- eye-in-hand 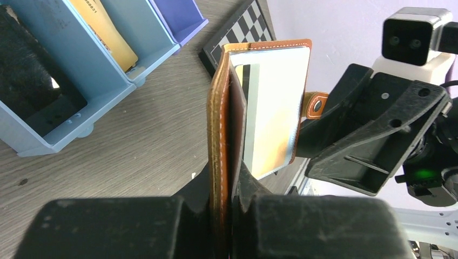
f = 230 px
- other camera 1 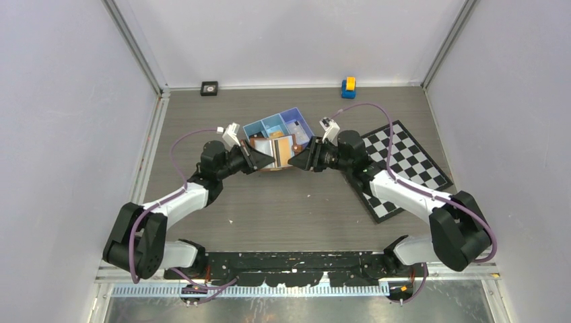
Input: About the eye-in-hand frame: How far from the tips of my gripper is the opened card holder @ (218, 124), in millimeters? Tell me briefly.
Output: About 80 mm straight-line.
